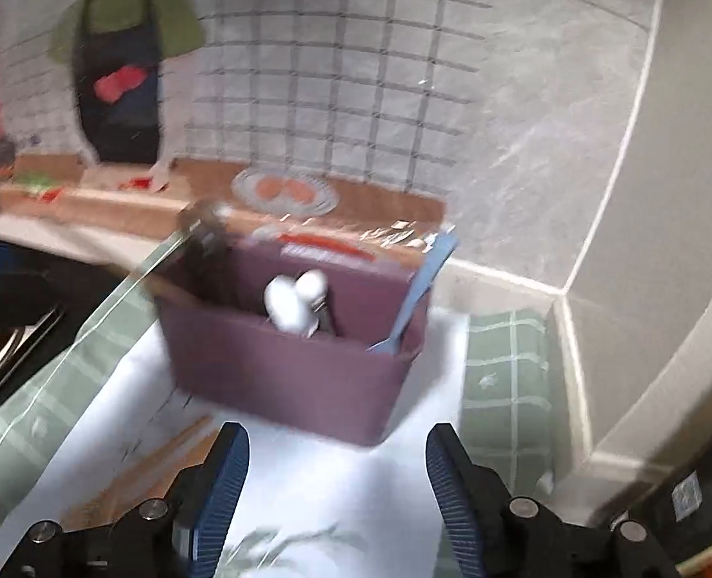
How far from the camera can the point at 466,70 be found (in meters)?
0.292

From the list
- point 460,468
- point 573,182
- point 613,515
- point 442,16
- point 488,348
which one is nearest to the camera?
point 460,468

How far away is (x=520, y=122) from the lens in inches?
12.02

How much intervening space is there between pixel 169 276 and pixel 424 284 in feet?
0.594

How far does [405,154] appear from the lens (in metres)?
0.353

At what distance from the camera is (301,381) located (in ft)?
0.815

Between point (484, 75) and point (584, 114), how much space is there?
3.70 inches

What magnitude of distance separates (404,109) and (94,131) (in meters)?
0.394

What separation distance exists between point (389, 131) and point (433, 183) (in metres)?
0.063

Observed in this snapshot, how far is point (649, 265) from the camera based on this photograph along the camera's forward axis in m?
0.225

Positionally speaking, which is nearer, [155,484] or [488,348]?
[155,484]

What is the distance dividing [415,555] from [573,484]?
0.128m

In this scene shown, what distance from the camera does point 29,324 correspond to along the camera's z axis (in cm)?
9.9

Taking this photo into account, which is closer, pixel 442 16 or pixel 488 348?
pixel 442 16

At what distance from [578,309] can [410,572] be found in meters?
0.275

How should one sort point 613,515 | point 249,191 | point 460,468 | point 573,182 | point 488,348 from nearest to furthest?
point 460,468
point 613,515
point 573,182
point 488,348
point 249,191

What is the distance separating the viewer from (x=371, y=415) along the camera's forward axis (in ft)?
0.839

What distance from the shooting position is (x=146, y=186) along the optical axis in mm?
444

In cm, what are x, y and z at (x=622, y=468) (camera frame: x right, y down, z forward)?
(20.0, 12.6, 22.2)

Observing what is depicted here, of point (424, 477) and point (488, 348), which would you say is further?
point (488, 348)

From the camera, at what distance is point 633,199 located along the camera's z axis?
0.863 ft

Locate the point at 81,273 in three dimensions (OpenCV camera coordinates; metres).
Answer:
(-0.334, -0.027, 0.403)

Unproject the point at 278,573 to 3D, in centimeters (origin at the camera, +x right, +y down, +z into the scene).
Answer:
(-4.7, 17.8, 19.9)
